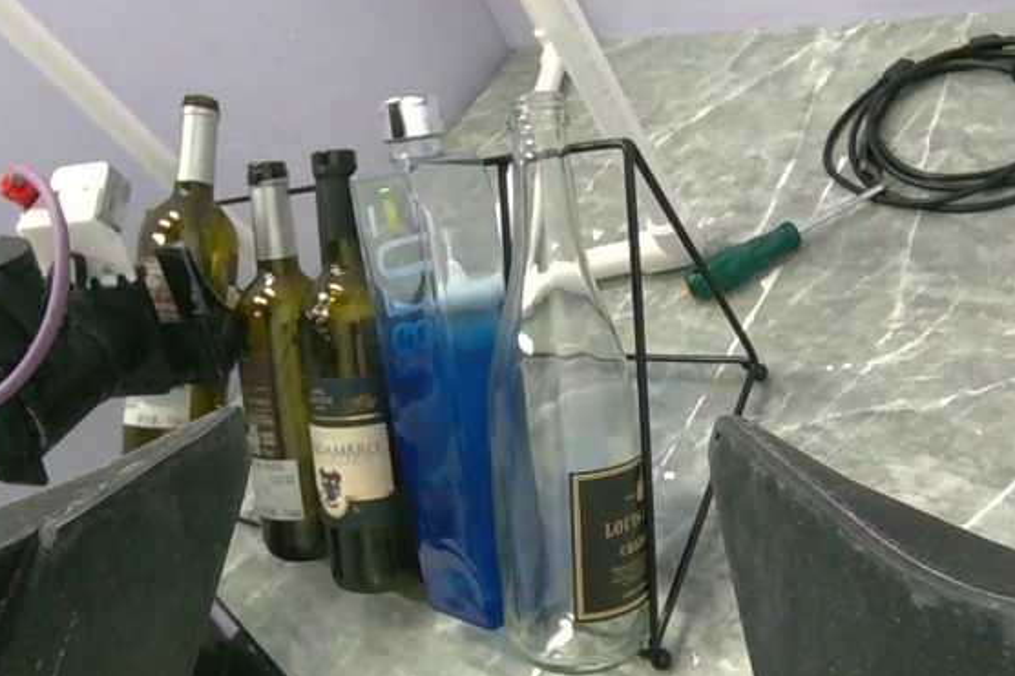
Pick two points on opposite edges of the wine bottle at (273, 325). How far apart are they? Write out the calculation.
Physical size: about 29.1 cm
Endpoints: (264, 163), (288, 559)
Size in the image = sqrt((288 - 264)^2 + (559 - 163)^2) = 397 px
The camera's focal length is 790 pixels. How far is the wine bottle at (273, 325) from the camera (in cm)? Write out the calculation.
Distance from the camera = focal length * physical size / size in the image = 790 * 29.1 / 397 = 57.9 cm
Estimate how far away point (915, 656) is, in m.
0.074
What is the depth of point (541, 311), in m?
0.408
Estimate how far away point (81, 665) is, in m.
0.092
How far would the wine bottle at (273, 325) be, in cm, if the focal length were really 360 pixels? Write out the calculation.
Distance from the camera = focal length * physical size / size in the image = 360 * 29.1 / 397 = 26.4 cm
